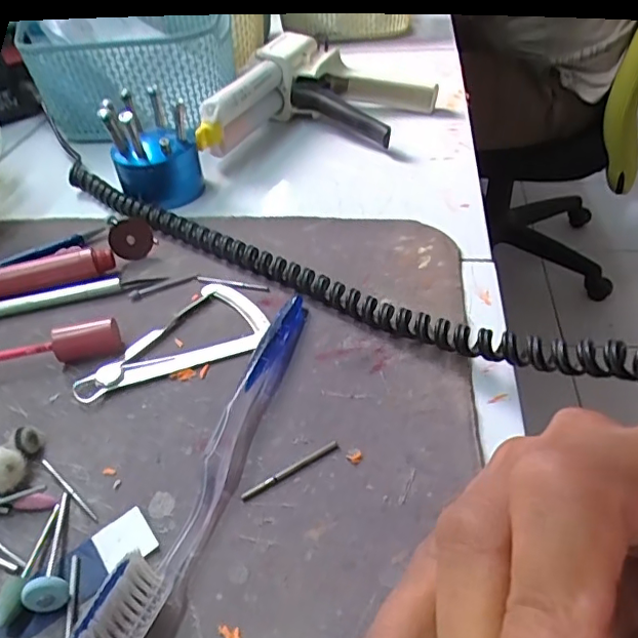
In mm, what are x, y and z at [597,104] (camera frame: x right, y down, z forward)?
(528, -407, 1079)

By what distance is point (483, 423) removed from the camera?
0.803ft

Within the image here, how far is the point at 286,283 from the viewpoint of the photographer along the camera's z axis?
0.318m

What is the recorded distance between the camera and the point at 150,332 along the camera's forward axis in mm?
296

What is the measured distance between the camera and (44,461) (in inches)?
9.49

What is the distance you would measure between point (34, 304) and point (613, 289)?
1437 mm

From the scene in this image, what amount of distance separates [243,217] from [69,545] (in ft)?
0.748

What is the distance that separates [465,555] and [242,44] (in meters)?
0.545

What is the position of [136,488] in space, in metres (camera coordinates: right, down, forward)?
(-0.073, 0.068, 0.229)

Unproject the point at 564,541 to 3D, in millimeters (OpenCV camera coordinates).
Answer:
(42, 38, 96)

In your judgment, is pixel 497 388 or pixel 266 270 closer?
pixel 497 388

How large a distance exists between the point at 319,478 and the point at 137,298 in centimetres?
15.9

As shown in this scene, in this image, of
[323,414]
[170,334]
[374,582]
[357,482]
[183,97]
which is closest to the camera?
[374,582]

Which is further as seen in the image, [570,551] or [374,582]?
[374,582]

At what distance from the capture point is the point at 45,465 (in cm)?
24.0

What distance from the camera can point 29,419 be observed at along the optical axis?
0.857ft

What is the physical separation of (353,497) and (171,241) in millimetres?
216

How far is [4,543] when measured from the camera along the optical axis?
0.215 m

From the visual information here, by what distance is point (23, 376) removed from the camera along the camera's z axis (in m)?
0.283

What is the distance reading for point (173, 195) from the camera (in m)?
0.408

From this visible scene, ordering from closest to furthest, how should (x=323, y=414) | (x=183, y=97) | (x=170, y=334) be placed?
(x=323, y=414), (x=170, y=334), (x=183, y=97)

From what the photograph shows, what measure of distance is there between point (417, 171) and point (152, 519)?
30.8 cm

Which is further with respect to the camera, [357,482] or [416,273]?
[416,273]
